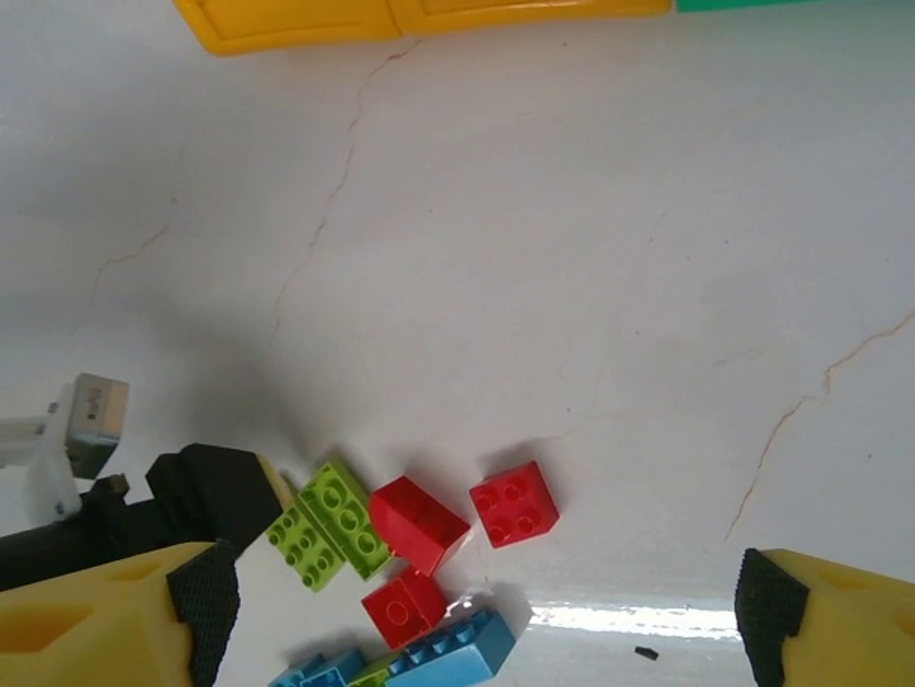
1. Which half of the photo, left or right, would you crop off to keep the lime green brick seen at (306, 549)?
Right.
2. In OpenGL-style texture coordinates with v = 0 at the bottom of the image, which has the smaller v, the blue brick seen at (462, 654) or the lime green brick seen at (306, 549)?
The blue brick.
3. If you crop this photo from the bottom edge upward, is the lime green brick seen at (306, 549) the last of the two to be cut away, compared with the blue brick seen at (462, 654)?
Yes.
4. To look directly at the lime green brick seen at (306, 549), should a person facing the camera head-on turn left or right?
Right.
